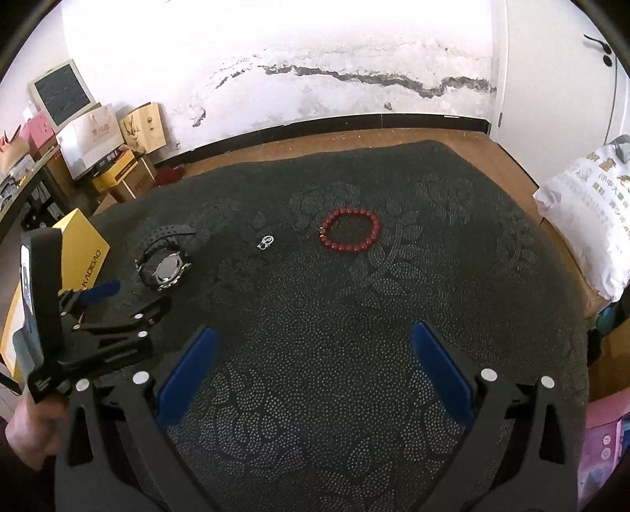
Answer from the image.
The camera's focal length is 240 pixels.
Operator: From the camera, how far is pixel (156, 280)? Round it.
Robot: Its depth is about 24 cm.
Operator: depth check: pixel (254, 293) vs pixel (139, 125), which is farther
Robot: My answer is pixel (139, 125).
Operator: Estimate the camera's range to pixel (487, 128). Round it.
Robot: Pixel (487, 128) sits about 122 cm away.
Operator: does pixel (239, 79) exceed 300 cm in distance from the camera
Robot: no
Operator: Less than 82 cm from the camera: is that where pixel (333, 114) is?
Robot: no
Operator: Tell me the distance from the viewpoint to pixel (445, 116). Round it.
Robot: 124 cm from the camera.
